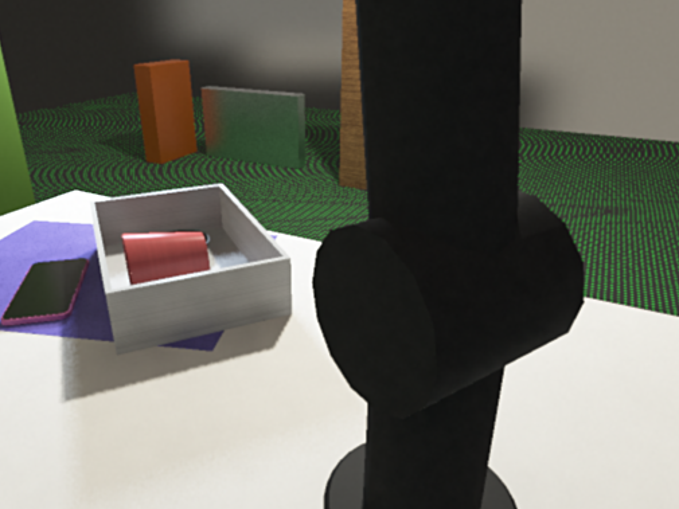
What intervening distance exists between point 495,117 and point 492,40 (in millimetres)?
32

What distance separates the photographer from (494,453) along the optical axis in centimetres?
45.5

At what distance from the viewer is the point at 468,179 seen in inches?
9.50

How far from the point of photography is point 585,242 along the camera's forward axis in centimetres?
247.3

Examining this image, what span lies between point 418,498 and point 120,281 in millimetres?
523

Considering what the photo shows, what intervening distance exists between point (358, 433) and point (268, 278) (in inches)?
8.30

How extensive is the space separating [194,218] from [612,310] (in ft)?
1.982

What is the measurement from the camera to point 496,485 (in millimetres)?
381

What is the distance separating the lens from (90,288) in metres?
0.689

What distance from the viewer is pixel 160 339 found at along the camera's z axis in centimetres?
57.6

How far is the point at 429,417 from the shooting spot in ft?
0.946

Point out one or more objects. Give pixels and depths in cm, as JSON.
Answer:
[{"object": "cup", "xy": [164, 255], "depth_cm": 62.6}, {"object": "phone", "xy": [46, 292], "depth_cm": 66.0}]

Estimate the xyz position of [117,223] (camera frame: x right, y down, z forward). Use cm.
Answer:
(-33.6, -4.7, 79.5)

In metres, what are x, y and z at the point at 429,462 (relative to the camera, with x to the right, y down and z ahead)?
(0.049, 0.115, 0.302)

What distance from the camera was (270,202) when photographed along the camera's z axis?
289.5 centimetres
